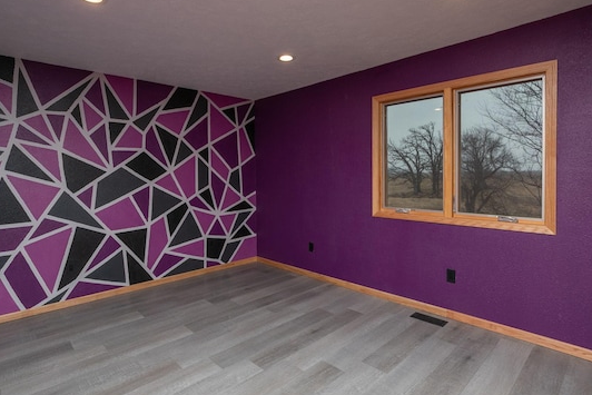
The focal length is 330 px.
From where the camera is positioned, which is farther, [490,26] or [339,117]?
[339,117]

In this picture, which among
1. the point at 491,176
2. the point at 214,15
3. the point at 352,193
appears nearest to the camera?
the point at 214,15

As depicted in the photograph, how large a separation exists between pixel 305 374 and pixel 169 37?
2.75 m

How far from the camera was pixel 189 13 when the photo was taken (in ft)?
7.24

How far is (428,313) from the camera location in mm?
3243

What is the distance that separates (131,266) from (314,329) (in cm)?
230

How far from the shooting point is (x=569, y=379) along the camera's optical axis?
2254mm

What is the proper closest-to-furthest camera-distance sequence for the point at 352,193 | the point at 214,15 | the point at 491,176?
the point at 214,15 < the point at 491,176 < the point at 352,193

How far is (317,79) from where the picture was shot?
394 centimetres

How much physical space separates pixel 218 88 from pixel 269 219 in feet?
6.56

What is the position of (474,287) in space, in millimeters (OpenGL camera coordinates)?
(1553, -784, -3010)

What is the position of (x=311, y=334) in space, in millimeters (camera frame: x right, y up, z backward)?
(115, -1134, -2770)

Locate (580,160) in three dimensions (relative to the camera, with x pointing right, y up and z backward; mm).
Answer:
(2034, 270, -2490)

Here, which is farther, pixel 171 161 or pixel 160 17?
pixel 171 161

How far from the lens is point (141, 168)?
3785 mm

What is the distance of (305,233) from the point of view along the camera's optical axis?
437cm

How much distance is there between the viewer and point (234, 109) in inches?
185

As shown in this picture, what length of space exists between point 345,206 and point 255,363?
82.7 inches

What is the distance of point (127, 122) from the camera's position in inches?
143

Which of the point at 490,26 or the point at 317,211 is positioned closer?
the point at 490,26

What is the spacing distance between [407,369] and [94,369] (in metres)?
2.15

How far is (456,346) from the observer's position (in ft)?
8.64

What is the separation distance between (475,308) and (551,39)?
224 centimetres
